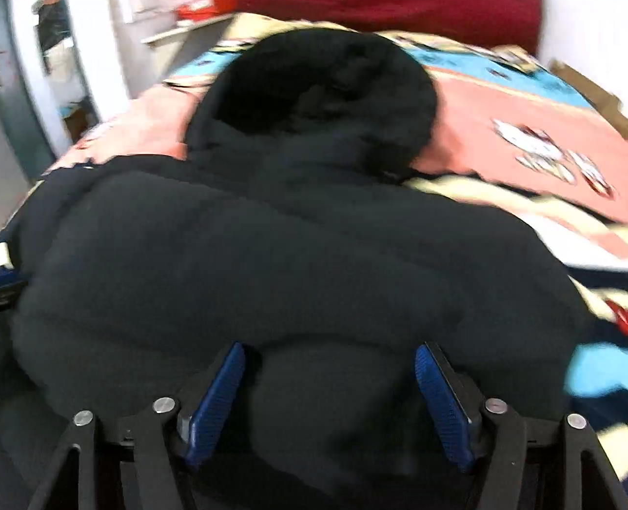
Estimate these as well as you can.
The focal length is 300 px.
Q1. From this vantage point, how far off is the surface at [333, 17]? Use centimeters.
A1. ~107.5 centimeters

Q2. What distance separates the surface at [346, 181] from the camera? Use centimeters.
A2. ~27.7 centimeters

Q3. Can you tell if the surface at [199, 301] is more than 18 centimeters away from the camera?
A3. no

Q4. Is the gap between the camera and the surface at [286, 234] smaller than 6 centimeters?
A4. no

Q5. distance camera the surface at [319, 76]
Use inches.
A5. ~14.4 inches

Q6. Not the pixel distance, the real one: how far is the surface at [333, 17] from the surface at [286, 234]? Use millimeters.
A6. ~1440 millimeters

